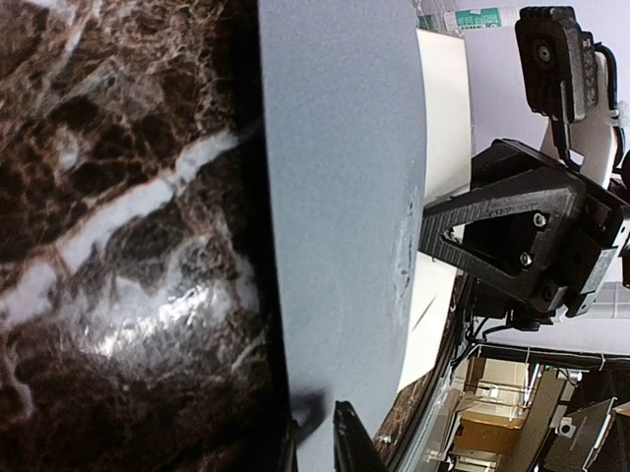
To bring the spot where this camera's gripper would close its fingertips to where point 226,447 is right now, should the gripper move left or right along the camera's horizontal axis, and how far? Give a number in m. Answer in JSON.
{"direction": "left", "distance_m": 0.023}

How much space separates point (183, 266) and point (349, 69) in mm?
68

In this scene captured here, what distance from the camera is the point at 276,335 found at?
8.9cm

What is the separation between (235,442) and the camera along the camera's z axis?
0.08m

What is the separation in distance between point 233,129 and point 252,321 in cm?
4.6

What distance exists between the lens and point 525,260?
0.468ft

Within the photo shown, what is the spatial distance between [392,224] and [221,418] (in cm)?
8.4

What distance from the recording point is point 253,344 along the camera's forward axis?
8.1cm

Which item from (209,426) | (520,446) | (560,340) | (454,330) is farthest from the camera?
(520,446)

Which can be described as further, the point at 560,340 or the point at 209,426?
the point at 560,340

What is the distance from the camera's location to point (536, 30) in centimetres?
11.0

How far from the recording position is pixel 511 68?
524mm

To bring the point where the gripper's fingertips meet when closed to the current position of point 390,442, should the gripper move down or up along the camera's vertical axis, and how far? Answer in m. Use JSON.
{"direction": "down", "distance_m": 0.095}

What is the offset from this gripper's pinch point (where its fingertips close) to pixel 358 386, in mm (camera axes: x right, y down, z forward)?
(18, 4, 30)

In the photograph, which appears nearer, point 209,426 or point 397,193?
point 209,426

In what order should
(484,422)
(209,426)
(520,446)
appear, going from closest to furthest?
1. (209,426)
2. (520,446)
3. (484,422)

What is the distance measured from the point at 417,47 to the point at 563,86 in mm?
73

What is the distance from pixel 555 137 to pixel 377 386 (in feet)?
0.51

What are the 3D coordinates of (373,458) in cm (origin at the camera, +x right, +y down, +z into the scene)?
(1.5, 5.0, 6.4)

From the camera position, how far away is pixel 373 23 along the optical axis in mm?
92

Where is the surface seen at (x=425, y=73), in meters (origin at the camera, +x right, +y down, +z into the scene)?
(0.050, -0.069, 0.126)

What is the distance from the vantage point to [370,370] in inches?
5.05

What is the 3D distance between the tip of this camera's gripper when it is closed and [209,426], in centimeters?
3.6

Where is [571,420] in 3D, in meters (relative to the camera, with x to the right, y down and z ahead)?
(0.695, 0.480, 0.604)

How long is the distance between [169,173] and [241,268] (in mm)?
28

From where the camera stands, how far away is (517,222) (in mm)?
142

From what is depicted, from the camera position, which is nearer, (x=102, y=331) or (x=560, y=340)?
(x=102, y=331)
